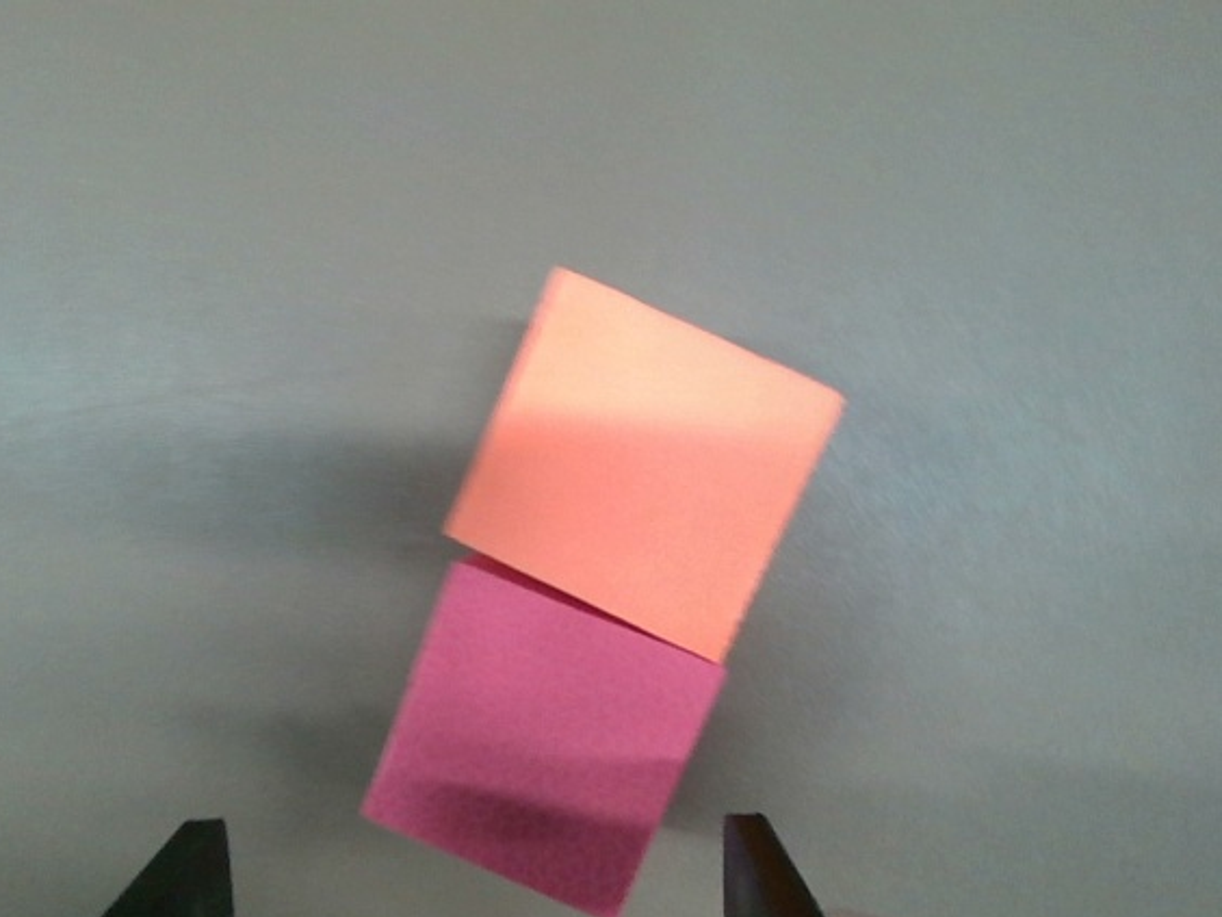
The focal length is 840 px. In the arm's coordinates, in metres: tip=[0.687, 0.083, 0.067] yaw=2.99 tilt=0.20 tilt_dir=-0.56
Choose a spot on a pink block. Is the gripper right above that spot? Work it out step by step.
Pink block: pixel (551, 720)
Going straight down, the gripper lands at: (493, 805)
Offset right in the image ≈ 0.013 m
Offset up in the image ≈ 0.018 m
Image right, in the arm's axes = (cos(yaw), sin(yaw)) = (cos(2.99), sin(2.99)) = (-0.989, 0.151)
Image up, in the arm's axes = (-sin(yaw), cos(yaw)) = (-0.151, -0.989)
Move = offset right * image right + offset up * image up = 0.013 * (-0.989, 0.151) + 0.018 * (-0.151, -0.989) = (-0.016, -0.016) m
Goal = tip + move = (0.687, 0.083) + (-0.016, -0.016) = (0.671, 0.067) m
Distance to move = sqrt((-0.016)^2 + (-0.016)^2) = 0.023 m
Lined up (within 0.02 m)? 0.023 >= 0.02, so no
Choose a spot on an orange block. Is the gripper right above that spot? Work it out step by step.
Orange block: pixel (642, 467)
Going straight down, the gripper lands at: (493, 805)
Offset right in the image ≈ 0.032 m
Offset up in the image ≈ 0.070 m
Image right, in the arm's axes = (cos(yaw), sin(yaw)) = (cos(2.99), sin(2.99)) = (-0.989, 0.151)
Image up, in the arm's axes = (-sin(yaw), cos(yaw)) = (-0.151, -0.989)
Move = offset right * image right + offset up * image up = 0.032 * (-0.989, 0.151) + 0.070 * (-0.151, -0.989) = (-0.042, -0.064) m
Goal = tip + move = (0.687, 0.083) + (-0.042, -0.064) = (0.645, 0.019) m
Distance to move = sqrt((-0.042)^2 + (-0.064)^2) = 0.077 m
Lined up (within 0.02 m)? 0.077 >= 0.02, so no
